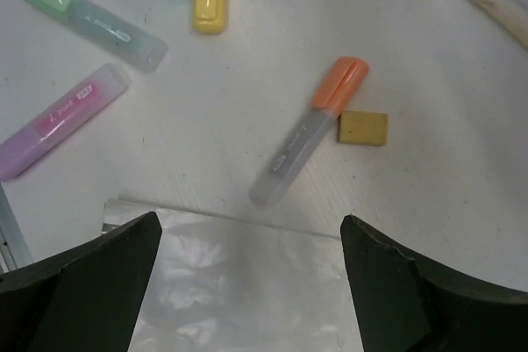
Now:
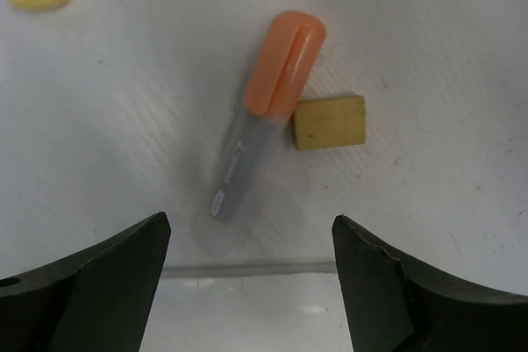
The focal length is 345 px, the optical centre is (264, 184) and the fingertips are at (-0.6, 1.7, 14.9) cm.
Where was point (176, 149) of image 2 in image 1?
[258, 129]
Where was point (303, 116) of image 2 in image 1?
[346, 118]
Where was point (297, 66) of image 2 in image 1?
[349, 84]
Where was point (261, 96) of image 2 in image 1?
[323, 96]
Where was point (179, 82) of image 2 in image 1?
[271, 88]
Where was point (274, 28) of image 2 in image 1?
[339, 61]
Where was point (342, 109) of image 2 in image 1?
[373, 118]
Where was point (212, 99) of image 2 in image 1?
[289, 100]
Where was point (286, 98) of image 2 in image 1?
[339, 101]
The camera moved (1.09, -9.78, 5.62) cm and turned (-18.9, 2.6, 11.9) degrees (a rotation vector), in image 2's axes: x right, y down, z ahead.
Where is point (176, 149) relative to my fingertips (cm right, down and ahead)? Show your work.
In image 1: (258, 129)
Lens distortion: small
With the camera's turn undone = (258, 129) rotated by (18.9, -2.6, -11.9) degrees = (215, 6)
Shift in y = 6 - 149 = -143 px
Pixels from centre = 6 - 184 = -178 px
Depth = (focal length * move down - pixels from centre * move ahead) / shift = (345 * (-9.78) - (-178) * 5.62) / (-143) = (-3374.1 - (-1000.36)) / (-143) = -2373.74 / (-143) = 16.6 cm
Right of the camera = (x - centre x) * depth / focal length = (176 - 264) * 16.6 / 345 = -4.2 cm
Down from the camera = (y - centre y) * depth / focal length = (149 - 184) * 16.6 / 345 = -1.7 cm
Offset = (right, down, depth) - fingertips = (-4.2, -1.7, 16.6) - (-0.6, 1.7, 14.9) = (-3.6, -3.4, 1.7) cm
Between the fingers? no
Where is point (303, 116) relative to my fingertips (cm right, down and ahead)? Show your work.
In image 1: (346, 118)
Lens distortion: small
With the camera's turn undone = (346, 118) rotated by (18.9, -2.6, -11.9) degrees = (310, -28)
Shift in y = -28 - 116 = -144 px
Pixels from centre = -28 - 184 = -212 px
Depth = (focal length * move down - pixels from centre * move ahead) / shift = (345 * (-9.78) - (-212) * 5.62) / (-144) = (-3374.1 - (-1191.44)) / (-144) = -2182.66 / (-144) = 15.2 cm
Right of the camera = (x - centre x) * depth / focal length = (303 - 264) * 15.2 / 345 = 1.7 cm
Down from the camera = (y - centre y) * depth / focal length = (116 - 184) * 15.2 / 345 = -3.0 cm
Offset = (right, down, depth) - fingertips = (1.7, -3.0, 15.2) - (-0.6, 1.7, 14.9) = (2.3, -4.7, 0.3) cm
Between the fingers? no
